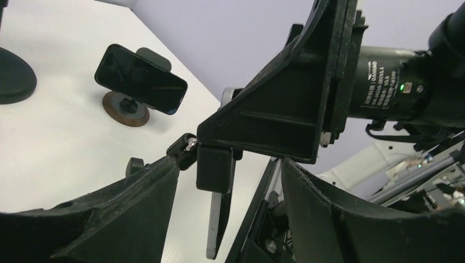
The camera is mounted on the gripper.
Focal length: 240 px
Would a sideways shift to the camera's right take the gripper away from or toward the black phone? away from
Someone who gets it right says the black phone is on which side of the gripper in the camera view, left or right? left
